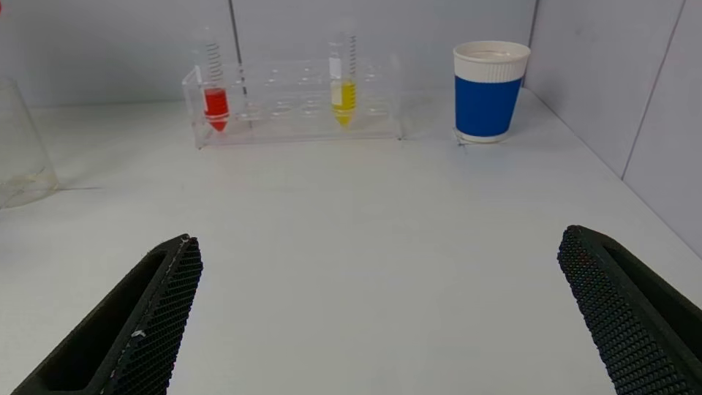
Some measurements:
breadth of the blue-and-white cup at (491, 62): 6.4 centimetres.
